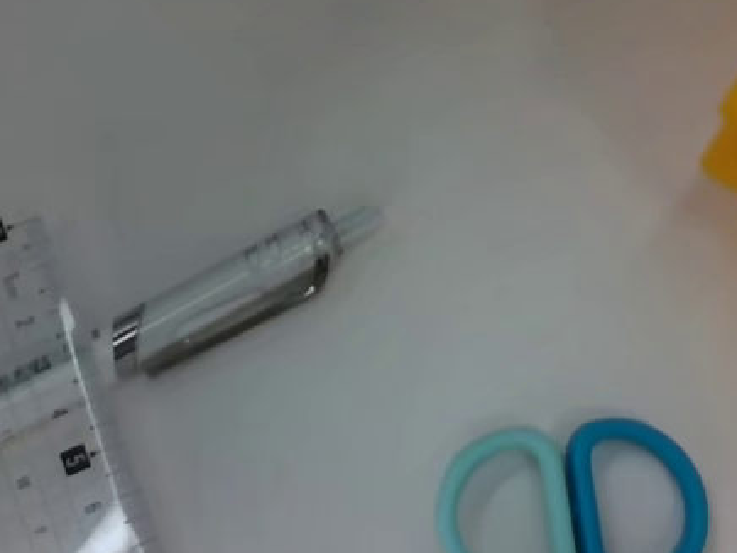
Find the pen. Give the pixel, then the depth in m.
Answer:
(235,296), 0.214 m

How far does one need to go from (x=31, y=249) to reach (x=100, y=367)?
32mm

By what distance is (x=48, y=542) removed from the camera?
204 millimetres

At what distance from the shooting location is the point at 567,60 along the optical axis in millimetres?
235

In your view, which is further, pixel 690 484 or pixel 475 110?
pixel 475 110

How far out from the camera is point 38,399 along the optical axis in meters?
0.21

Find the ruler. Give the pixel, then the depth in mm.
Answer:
(66,525), 205 mm

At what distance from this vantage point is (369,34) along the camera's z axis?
23.9cm

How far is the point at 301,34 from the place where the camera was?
9.44 inches

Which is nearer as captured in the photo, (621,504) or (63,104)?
(621,504)

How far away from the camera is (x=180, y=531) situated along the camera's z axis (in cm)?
20.5

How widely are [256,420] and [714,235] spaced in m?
0.10

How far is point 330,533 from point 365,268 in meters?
0.06

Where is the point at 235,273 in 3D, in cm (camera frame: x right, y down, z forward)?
(-2.8, -0.1, 21.5)

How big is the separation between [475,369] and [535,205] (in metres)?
0.04

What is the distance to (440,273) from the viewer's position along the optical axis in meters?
0.22

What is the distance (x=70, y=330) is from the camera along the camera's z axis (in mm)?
217

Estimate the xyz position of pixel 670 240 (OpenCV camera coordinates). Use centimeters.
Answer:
(6.5, -0.8, 22.1)
